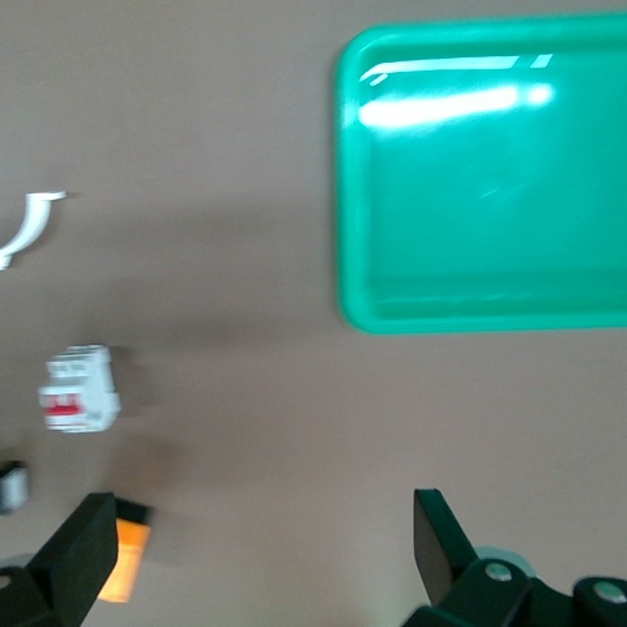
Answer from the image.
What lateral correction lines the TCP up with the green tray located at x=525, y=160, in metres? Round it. Should be 0.22 m to the right.
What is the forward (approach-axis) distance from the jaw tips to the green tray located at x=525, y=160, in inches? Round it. 12 in in the pointing direction.
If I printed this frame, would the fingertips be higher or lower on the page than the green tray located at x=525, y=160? In the frame, the fingertips appear lower than the green tray located at x=525, y=160.
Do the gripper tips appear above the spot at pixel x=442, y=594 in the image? Yes.
